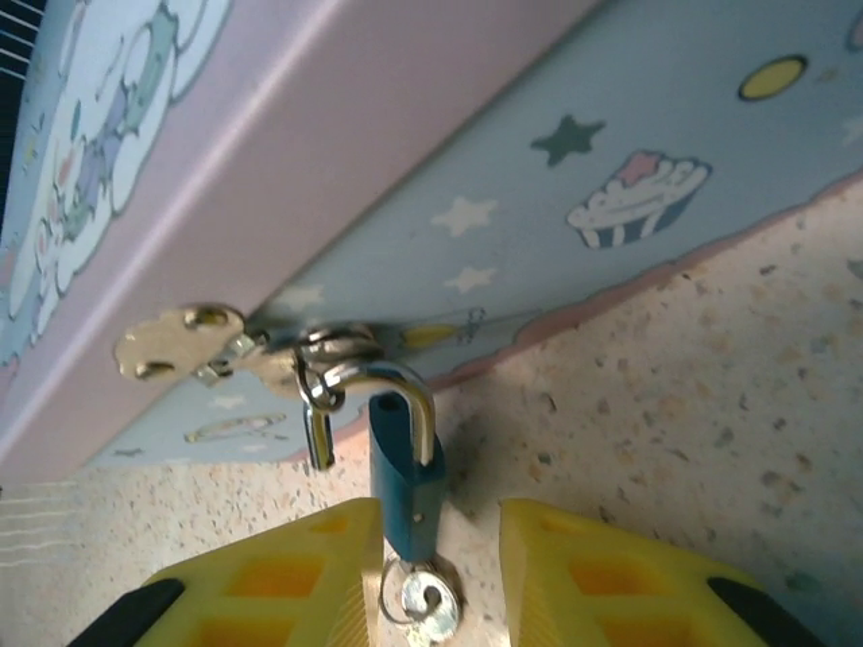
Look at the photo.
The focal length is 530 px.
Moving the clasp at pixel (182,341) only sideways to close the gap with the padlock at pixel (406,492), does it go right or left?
Right
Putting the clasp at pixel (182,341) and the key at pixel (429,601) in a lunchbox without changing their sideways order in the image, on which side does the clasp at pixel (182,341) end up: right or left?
Left
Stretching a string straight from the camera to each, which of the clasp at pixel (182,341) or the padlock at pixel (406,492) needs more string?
The padlock
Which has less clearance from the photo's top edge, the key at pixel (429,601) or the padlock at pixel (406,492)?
The padlock
